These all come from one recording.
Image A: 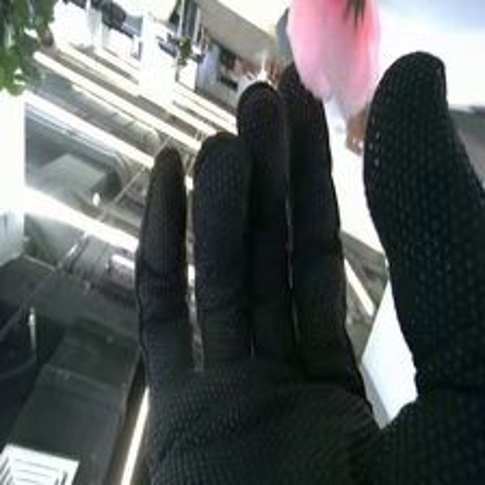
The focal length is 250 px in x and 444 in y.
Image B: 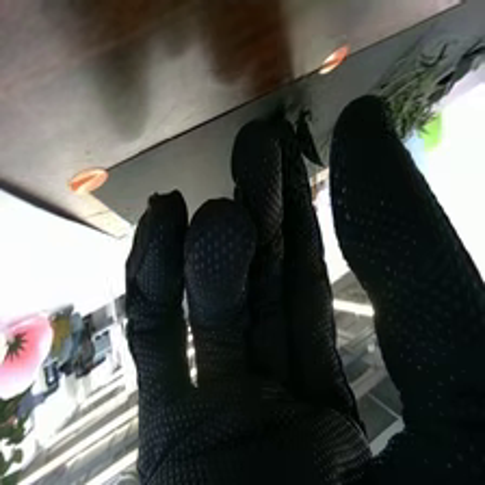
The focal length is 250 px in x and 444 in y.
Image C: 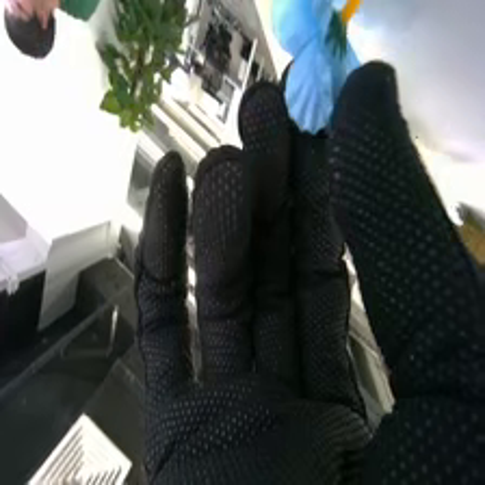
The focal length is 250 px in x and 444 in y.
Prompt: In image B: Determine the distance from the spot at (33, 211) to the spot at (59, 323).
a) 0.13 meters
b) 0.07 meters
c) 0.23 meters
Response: c)

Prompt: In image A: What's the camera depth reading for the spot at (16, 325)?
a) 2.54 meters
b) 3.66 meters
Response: a)

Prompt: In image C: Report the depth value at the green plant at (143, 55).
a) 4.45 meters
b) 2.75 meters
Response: b)

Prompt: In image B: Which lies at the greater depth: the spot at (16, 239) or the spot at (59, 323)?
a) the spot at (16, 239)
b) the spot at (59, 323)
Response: b)

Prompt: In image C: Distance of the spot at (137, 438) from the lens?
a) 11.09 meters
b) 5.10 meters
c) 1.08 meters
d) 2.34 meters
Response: d)

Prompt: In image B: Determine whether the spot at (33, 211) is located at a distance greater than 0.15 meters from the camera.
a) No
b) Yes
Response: a)

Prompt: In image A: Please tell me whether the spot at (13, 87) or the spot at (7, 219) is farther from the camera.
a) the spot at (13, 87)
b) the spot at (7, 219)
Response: b)

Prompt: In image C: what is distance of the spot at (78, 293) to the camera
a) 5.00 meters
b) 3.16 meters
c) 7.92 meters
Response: b)

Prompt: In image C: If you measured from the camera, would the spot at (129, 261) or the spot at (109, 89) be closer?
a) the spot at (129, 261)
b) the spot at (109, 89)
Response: b)

